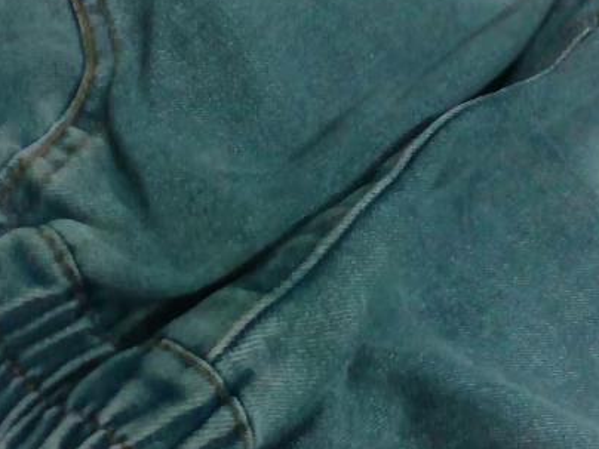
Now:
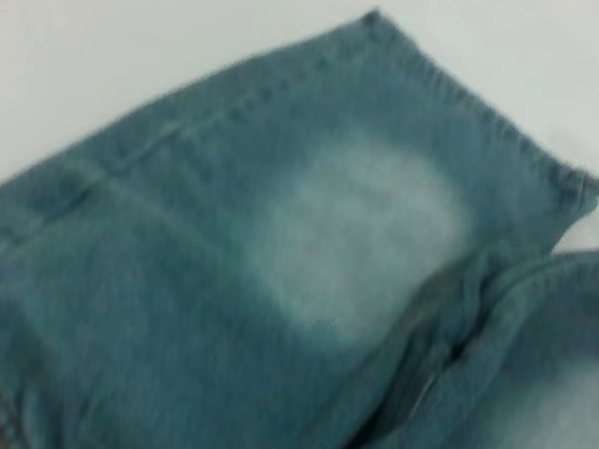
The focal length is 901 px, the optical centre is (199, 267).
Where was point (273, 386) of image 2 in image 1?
[396, 18]
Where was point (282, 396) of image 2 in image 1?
[405, 31]
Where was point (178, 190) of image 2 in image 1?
out of view
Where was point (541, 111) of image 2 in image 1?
out of view
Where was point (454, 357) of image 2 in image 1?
out of view
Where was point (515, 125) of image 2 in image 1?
out of view
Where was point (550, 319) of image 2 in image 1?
out of view
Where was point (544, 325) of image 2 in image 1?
out of view
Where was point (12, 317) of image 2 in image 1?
out of view
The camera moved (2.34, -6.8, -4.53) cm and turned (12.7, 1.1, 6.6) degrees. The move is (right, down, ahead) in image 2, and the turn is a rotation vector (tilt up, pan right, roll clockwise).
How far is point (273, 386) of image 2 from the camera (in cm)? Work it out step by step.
Match in image 1: (396, 18)
Lens distortion: small
With the camera's turn undone = (396, 18) rotated by (-12.7, -1.1, -6.6) degrees = (353, 205)
Shift in y = 205 - 386 = -181 px
Pixels from centre = 205 - 267 = -62 px
Depth = (focal length * move down - pixels from centre * move ahead) / shift = (901 * (-6.8) - (-62) * (-4.53)) / (-181) = (-6126.8 - 280.86) / (-181) = -6407.66 / (-181) = 35.4 cm
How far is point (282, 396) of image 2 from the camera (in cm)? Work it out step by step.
Match in image 1: (405, 31)
Lens distortion: small
With the camera's turn undone = (405, 31) rotated by (-12.7, -1.1, -6.6) degrees = (364, 216)
Shift in y = 216 - 396 = -180 px
Pixels from centre = 216 - 267 = -51 px
Depth = (focal length * move down - pixels from centre * move ahead) / shift = (901 * (-6.8) - (-51) * (-4.53)) / (-180) = (-6126.8 - 231.03) / (-180) = -6357.83 / (-180) = 35.3 cm
